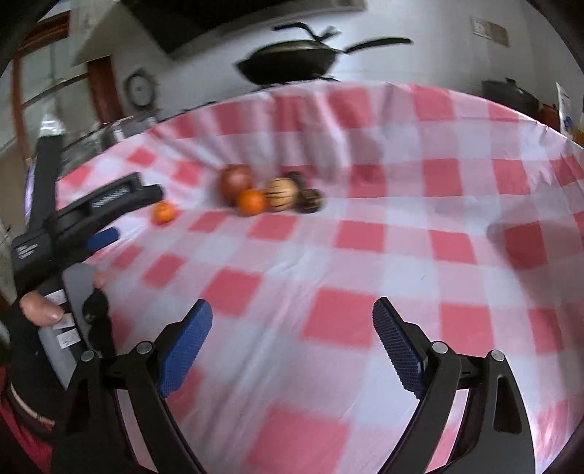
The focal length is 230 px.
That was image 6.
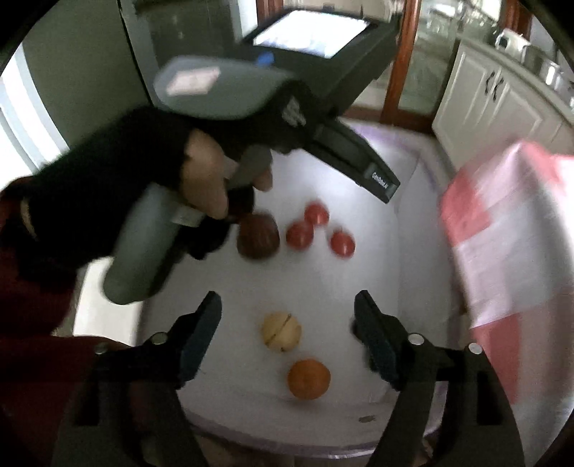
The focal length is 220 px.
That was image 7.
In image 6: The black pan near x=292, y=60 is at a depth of 421 millimeters.
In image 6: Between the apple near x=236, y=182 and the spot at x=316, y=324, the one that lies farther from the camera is the apple near x=236, y=182.
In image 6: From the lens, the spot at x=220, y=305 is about 204 millimeters away.
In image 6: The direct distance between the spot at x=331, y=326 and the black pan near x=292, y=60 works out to 573 millimeters.
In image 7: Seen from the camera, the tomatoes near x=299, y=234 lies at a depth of 288 millimeters.
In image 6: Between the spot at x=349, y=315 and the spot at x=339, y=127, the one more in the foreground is the spot at x=349, y=315.
